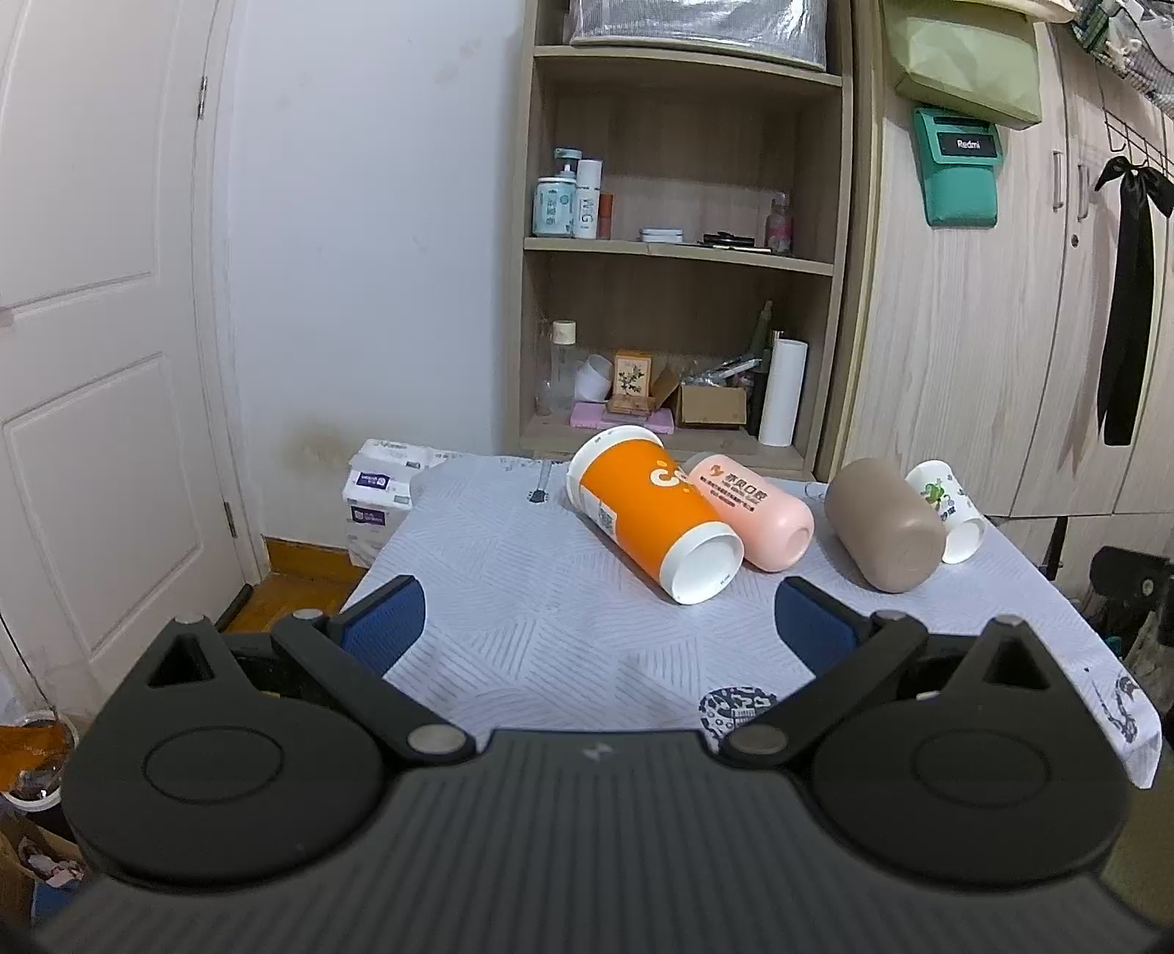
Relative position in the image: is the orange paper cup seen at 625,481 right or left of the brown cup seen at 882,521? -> left
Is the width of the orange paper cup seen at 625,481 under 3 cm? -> no
